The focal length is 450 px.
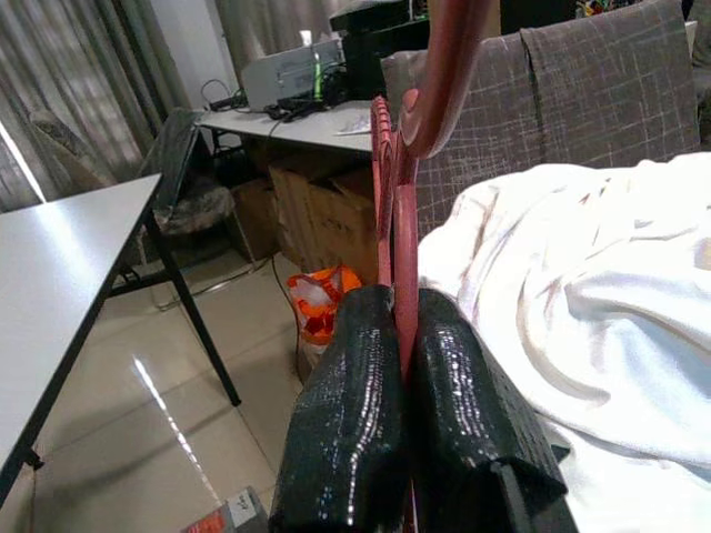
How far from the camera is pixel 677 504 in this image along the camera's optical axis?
169 millimetres

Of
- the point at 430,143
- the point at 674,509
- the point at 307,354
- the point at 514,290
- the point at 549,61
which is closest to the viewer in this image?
the point at 430,143

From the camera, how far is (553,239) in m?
0.267

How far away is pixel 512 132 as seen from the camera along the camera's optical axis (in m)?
0.541

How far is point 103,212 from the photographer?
83.5 centimetres

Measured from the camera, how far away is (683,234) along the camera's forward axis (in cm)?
26.7

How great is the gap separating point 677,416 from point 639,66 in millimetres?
486

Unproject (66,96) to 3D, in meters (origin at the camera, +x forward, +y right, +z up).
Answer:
(1.610, -1.016, 0.596)

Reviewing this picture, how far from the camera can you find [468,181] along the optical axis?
548mm

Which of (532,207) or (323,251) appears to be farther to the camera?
(323,251)

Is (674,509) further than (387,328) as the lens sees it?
Yes

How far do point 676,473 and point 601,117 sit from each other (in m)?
0.467

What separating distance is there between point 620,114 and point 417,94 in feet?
1.871

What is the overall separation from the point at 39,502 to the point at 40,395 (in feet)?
2.985

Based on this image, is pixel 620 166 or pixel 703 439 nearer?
pixel 703 439

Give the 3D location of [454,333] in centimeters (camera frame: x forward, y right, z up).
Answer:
(7.2, 1.6, -1.1)

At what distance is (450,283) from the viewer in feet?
0.918

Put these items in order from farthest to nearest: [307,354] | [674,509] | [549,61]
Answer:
[307,354], [549,61], [674,509]

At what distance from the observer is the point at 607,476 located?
184mm

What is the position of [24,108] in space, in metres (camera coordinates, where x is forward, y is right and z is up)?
(1.555, -1.120, 0.533)

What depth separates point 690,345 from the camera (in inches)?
7.51

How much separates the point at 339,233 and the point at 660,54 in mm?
837
